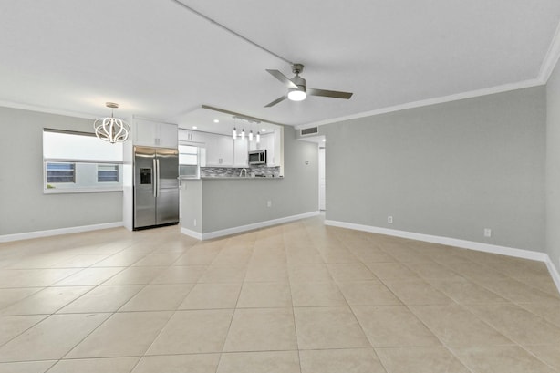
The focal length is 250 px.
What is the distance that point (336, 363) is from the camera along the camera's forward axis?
1.51m

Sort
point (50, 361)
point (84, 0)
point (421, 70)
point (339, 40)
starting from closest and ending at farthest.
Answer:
point (50, 361) < point (84, 0) < point (339, 40) < point (421, 70)

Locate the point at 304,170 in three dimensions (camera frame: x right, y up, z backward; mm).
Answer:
(670, 423, -6680)

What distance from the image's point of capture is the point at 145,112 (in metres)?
5.09

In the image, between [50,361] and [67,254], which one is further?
[67,254]

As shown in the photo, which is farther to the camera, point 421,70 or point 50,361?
point 421,70

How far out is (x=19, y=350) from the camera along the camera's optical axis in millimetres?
1660

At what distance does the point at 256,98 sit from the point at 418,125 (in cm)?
287

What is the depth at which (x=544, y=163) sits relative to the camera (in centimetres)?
318

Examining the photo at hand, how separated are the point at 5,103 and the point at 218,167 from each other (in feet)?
13.3

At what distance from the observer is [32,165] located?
187 inches

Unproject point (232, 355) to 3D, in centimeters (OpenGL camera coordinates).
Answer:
(-31, -110, -160)

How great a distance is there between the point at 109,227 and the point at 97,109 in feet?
8.40

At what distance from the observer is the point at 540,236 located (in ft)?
10.6

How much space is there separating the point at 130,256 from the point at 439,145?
16.9 feet

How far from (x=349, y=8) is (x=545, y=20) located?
5.52ft

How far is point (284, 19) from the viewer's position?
2053mm

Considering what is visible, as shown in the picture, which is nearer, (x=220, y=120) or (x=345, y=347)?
(x=345, y=347)

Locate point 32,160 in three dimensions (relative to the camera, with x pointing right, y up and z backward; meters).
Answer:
(-4.68, 0.48, -4.74)

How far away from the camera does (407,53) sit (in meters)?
2.59

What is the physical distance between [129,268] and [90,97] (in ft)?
9.74

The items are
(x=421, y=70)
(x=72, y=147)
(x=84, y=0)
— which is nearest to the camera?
(x=84, y=0)

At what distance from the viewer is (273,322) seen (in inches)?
76.8
